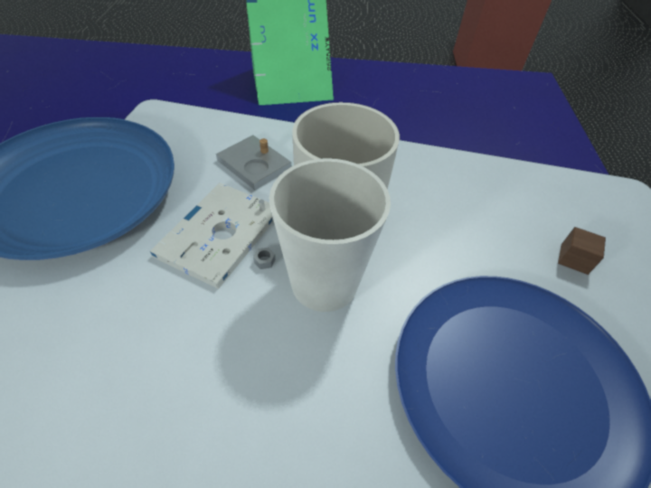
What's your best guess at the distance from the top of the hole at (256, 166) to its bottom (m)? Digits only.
0.003
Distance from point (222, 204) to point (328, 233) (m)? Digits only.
0.112
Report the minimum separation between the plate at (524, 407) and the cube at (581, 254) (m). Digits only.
0.044
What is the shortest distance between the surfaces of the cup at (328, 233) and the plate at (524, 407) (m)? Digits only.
0.043
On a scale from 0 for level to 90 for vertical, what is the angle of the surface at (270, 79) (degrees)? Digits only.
54
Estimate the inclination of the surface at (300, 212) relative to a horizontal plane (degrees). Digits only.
83
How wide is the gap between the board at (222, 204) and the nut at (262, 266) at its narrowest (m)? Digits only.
0.009
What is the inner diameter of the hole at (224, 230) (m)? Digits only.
0.021
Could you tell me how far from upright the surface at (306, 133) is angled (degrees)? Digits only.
1
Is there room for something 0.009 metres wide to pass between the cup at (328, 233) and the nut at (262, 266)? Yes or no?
yes
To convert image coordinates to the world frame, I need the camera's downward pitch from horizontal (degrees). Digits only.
51
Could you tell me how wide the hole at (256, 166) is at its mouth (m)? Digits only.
0.025
